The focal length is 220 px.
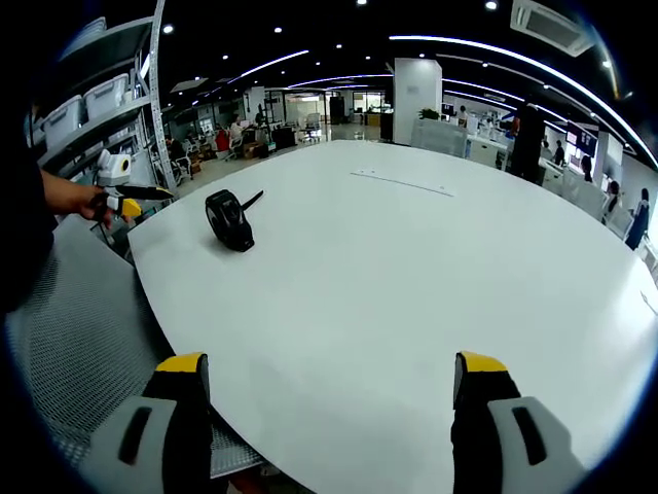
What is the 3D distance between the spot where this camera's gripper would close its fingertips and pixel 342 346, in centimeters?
7.2

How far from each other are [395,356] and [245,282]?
0.661ft

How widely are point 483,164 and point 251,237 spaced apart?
3128 millimetres

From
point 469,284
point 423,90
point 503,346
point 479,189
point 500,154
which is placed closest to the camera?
point 503,346

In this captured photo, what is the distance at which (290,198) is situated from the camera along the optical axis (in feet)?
1.55

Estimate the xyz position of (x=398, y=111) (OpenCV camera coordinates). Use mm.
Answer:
(1695, -3679, 4528)

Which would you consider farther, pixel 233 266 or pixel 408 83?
pixel 408 83

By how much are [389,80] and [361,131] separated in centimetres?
183.2

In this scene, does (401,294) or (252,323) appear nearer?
(252,323)

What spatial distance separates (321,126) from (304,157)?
5406mm

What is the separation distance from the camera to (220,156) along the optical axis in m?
4.13

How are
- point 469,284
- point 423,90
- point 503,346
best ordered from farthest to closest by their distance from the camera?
1. point 423,90
2. point 469,284
3. point 503,346

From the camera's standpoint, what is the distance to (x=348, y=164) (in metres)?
0.69

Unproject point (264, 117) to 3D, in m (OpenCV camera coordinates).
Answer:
(-1.634, -3.305, 4.315)

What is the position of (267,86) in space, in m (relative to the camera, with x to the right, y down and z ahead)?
(-1.881, -4.884, 4.732)

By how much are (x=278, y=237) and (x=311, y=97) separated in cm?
653.7

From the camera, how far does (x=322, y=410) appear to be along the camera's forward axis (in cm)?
14.3

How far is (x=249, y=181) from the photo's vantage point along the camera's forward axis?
0.61 meters

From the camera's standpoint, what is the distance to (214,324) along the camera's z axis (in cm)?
21.3

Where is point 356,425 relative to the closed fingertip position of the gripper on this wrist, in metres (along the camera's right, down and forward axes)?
(0.015, 0.072, 0.006)

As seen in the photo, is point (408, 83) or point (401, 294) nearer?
point (401, 294)

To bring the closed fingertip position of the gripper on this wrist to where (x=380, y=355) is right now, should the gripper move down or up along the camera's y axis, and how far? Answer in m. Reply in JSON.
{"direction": "down", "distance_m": 0.031}

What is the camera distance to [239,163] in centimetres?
385.7

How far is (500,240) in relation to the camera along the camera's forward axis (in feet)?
1.03

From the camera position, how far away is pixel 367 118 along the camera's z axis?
204.94 inches

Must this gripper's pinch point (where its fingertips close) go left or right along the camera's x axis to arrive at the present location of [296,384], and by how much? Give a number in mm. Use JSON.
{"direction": "left", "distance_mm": 35}

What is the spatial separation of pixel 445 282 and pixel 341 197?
0.962 ft
